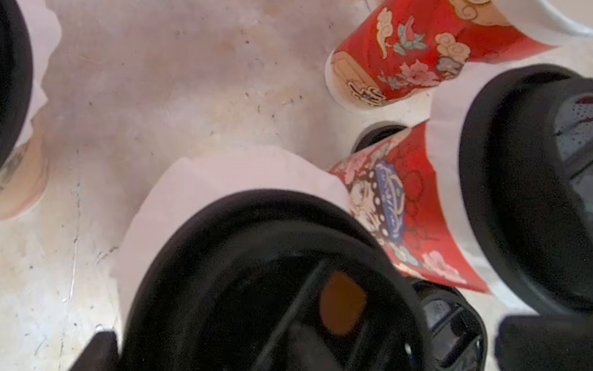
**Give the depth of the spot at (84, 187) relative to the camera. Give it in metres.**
About 0.241 m

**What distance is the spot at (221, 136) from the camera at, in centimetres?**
About 29.2 cm

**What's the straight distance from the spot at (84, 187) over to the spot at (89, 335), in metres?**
About 0.088 m

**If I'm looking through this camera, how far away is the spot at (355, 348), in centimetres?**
About 11.1 cm

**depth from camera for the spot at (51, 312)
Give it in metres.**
About 0.226 m

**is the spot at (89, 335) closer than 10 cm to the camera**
Nope

